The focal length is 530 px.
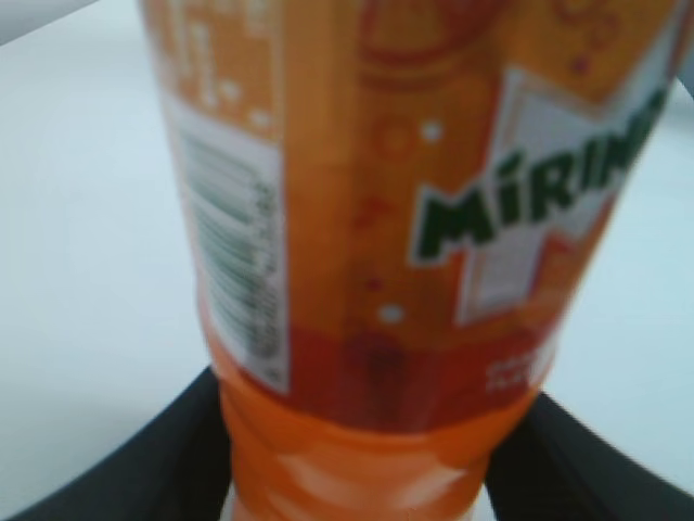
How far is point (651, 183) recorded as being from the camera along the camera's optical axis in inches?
9.95

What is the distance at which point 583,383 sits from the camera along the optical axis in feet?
0.558

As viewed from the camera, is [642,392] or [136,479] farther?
[642,392]

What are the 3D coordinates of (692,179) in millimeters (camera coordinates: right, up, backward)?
(164, 30, -255)

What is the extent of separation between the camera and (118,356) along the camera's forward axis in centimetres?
17.3

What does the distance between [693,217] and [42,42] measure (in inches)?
15.32

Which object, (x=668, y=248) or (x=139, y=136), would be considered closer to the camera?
(x=668, y=248)

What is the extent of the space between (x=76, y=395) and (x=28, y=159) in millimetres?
143

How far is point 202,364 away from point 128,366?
23 mm

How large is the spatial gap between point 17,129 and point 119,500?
0.262 meters

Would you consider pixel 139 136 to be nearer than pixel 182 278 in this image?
No

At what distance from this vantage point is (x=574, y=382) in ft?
0.558

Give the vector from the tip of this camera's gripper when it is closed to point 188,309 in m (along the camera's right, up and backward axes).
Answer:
(-0.059, 0.012, -0.069)

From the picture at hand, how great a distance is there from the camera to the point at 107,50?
34.8 cm

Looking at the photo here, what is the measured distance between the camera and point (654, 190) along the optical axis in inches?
9.81

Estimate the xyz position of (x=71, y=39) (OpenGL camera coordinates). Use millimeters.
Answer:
(-184, 135, -359)

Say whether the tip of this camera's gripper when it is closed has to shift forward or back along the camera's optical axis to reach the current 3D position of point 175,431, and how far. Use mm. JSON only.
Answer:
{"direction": "back", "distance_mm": 32}

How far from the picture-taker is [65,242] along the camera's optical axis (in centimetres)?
21.2

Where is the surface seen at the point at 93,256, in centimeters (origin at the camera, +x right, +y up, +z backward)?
(-9.7, -0.5, -20.7)

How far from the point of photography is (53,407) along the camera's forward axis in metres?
0.159

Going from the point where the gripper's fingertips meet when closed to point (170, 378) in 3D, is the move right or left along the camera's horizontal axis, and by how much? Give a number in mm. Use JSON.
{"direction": "left", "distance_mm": 58}

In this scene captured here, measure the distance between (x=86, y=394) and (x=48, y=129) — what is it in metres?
0.169

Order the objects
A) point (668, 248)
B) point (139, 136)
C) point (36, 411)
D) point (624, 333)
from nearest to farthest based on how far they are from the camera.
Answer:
point (36, 411) < point (624, 333) < point (668, 248) < point (139, 136)

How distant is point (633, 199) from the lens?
9.61 inches

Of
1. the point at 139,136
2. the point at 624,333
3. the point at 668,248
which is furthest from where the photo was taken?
the point at 139,136

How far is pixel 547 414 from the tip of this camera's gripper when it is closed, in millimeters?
43

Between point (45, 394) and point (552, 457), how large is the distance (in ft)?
0.482
